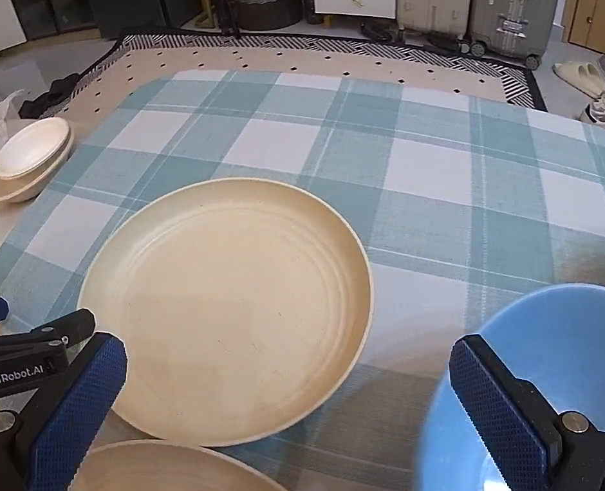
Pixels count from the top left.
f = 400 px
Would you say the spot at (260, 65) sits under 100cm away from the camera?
no

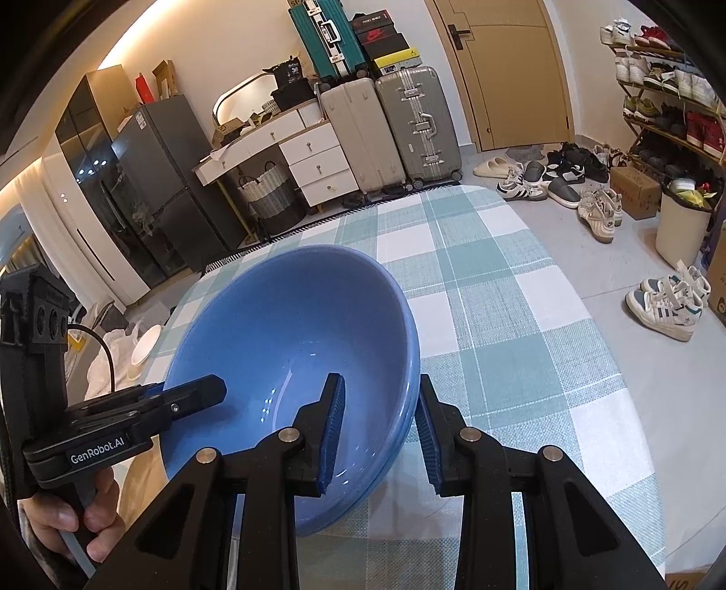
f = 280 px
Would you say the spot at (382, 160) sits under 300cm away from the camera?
yes

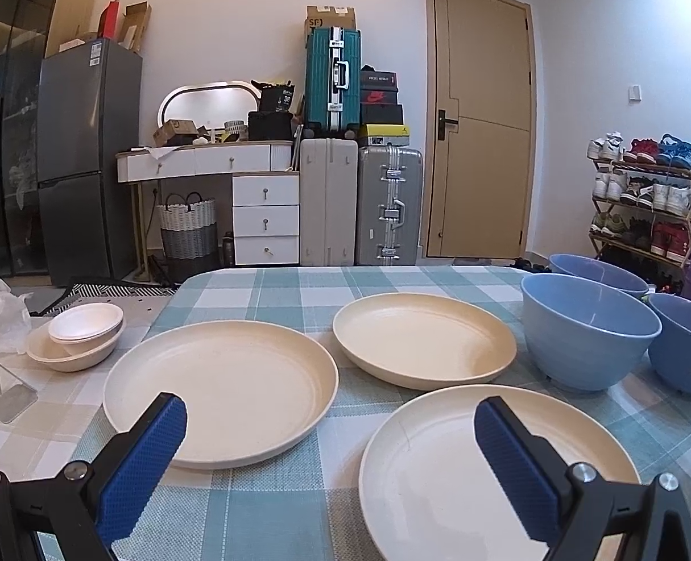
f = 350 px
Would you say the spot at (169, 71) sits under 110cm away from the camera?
no

